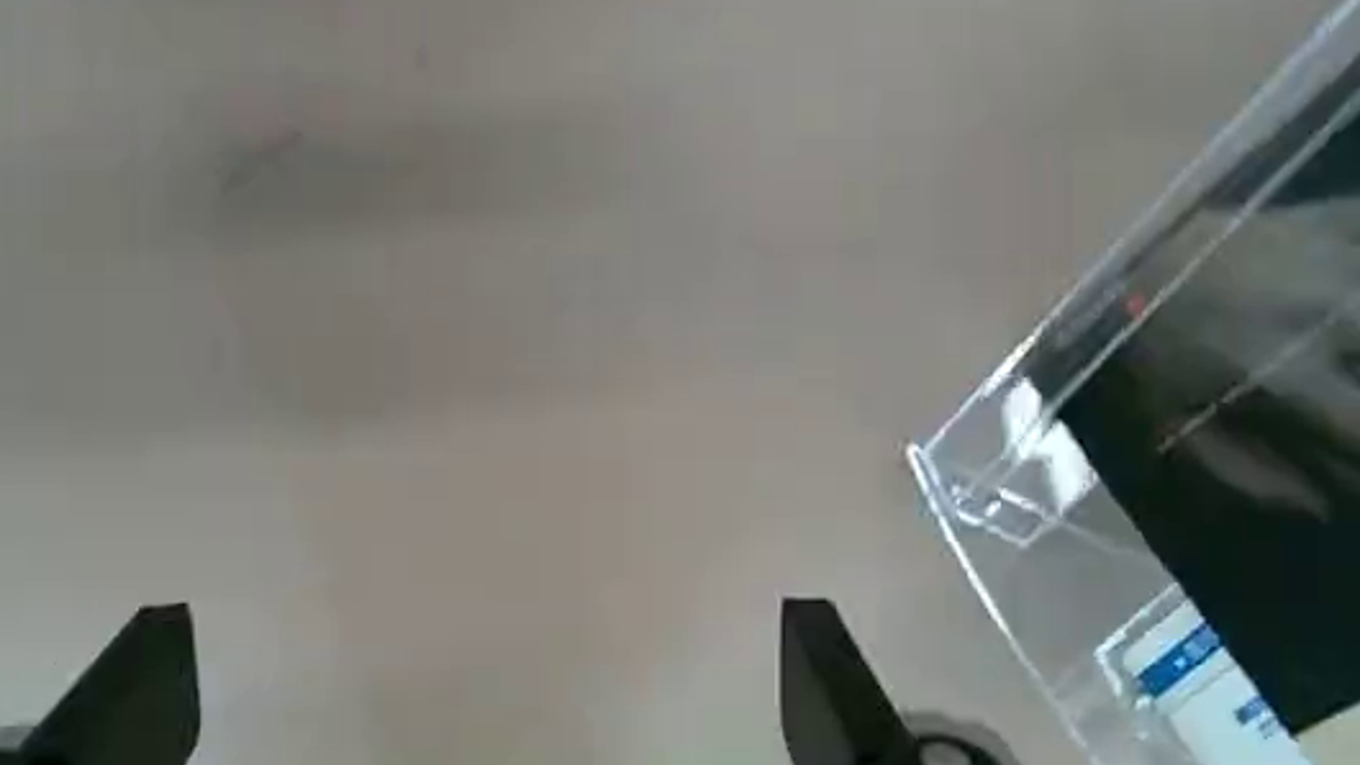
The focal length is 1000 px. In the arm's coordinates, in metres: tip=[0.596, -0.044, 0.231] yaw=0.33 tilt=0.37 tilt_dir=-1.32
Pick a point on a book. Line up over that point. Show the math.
Book: at (1240, 432)
Where the gripper would land: (546, 118)
Offset right in the picture ≈ 0.223 m
Offset up in the picture ≈ -0.077 m
Picture right, in the arm's axes = (cos(yaw), sin(yaw)) = (cos(0.33), sin(0.33)) = (0.946, 0.324)
Picture up, in the arm's axes = (-sin(yaw), cos(yaw)) = (-0.324, 0.946)
Move = offset right * picture right + offset up * picture up = 0.223 * (0.946, 0.324) + (-0.077) * (-0.324, 0.946) = (0.236, -0.001) m
Target = tip + move = (0.596, -0.044) + (0.236, -0.001) = (0.832, -0.045) m
Distance to move = sqrt(0.236^2 + (-0.001)^2) = 0.236 m
Lined up before the move (within 0.02 m)? 0.236 >= 0.02, so no
